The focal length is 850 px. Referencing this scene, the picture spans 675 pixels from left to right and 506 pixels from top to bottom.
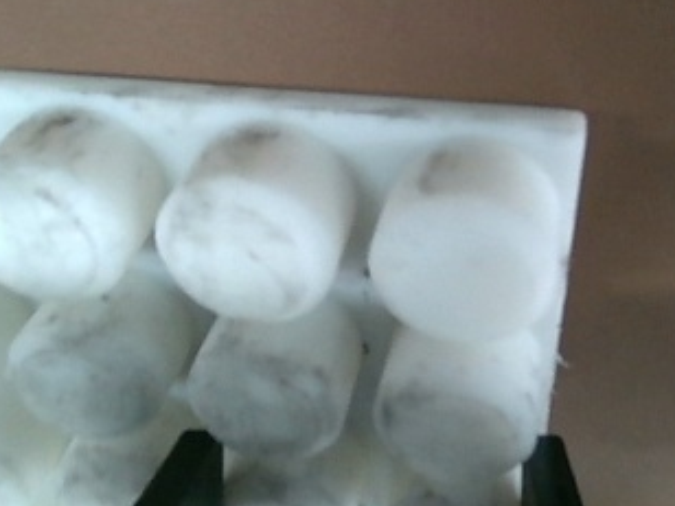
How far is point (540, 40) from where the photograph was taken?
12.4 cm

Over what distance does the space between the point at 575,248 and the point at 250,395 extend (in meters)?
0.06

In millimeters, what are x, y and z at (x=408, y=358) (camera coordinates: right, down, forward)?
(11, 16, 135)

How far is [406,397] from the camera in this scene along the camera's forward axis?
0.14 meters

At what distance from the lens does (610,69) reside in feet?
0.41

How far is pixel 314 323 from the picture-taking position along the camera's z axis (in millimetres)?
144

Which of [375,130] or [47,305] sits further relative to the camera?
[47,305]

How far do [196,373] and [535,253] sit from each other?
0.06 meters

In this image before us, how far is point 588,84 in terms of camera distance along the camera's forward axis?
4.98 inches

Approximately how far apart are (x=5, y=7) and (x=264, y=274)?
0.06 metres

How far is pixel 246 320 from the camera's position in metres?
0.14

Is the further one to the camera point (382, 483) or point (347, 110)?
point (382, 483)

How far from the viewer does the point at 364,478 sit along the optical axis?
163mm

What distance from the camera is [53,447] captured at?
0.17m

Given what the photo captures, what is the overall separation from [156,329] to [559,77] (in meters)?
0.08

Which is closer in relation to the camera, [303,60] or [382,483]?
[303,60]

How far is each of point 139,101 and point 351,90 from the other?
34 mm

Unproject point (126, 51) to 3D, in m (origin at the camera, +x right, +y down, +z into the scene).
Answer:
(-0.035, -0.033, 0.141)

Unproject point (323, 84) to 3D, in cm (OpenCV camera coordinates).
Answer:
(-0.2, -2.7, 13.7)

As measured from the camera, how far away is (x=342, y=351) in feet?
0.48

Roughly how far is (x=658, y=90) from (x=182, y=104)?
0.245 feet
